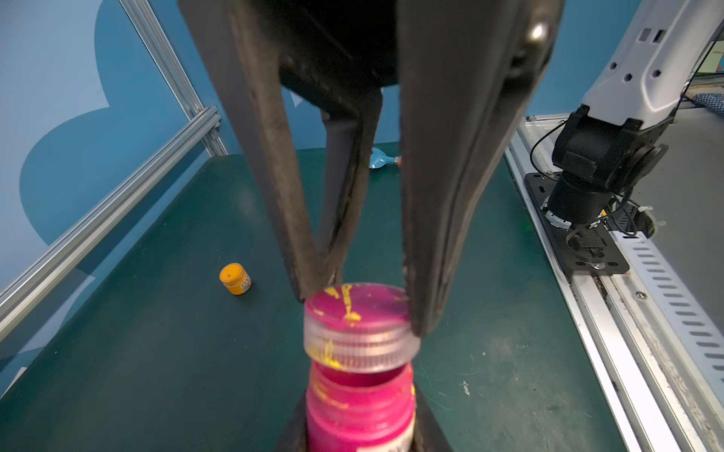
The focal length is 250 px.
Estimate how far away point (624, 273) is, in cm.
31.4
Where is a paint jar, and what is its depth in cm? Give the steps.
Pixel: (235, 277)
Edge pixels: (225, 266), (245, 291)
Size in pixels = √((245 − 225)² + (291 − 266)²) = 32 px
Actual size ≈ 4.3 cm
Depth = focal length × actual size ÷ size in pixels = 250 × 4.3 ÷ 32 = 33.6 cm
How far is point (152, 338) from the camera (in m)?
0.348
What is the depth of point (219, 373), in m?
0.305
